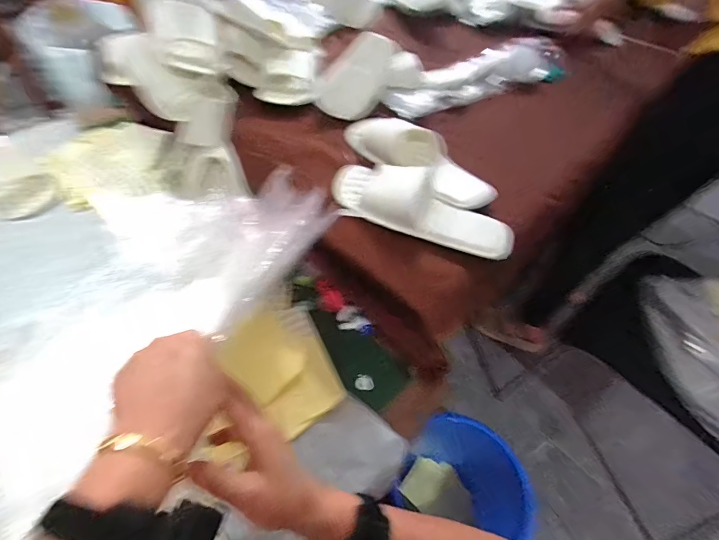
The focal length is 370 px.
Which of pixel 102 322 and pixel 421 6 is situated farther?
pixel 421 6

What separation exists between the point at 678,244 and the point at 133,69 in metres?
2.43

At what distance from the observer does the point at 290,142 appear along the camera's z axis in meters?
0.62

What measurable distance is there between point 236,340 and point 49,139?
0.66 m

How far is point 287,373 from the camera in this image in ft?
1.54

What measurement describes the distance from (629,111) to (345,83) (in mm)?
610

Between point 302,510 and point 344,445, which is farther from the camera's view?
point 344,445

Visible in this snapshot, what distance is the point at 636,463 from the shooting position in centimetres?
112.2

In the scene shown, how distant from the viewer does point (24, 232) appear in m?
0.61

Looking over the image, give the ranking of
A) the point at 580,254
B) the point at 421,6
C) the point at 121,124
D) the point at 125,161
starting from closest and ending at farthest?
1. the point at 125,161
2. the point at 121,124
3. the point at 421,6
4. the point at 580,254

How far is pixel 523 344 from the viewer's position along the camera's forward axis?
123.9cm

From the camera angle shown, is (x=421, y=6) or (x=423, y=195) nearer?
(x=423, y=195)

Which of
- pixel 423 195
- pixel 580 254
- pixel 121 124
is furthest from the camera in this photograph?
pixel 580 254

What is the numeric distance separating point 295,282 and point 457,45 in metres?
0.84

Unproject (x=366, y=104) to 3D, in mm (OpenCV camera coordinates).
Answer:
(12, -307, 686)

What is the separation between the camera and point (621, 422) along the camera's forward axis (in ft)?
3.73

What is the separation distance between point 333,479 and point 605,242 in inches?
39.51

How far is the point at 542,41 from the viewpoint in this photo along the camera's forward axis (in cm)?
84.0

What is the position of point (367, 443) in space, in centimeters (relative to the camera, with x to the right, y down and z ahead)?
(1.0, 21.0, 44.7)

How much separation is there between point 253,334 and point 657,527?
1.25m

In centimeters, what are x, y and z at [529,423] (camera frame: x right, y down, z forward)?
(53.4, 48.3, 116.5)

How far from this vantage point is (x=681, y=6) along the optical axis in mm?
917

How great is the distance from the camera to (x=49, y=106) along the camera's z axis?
3.512ft
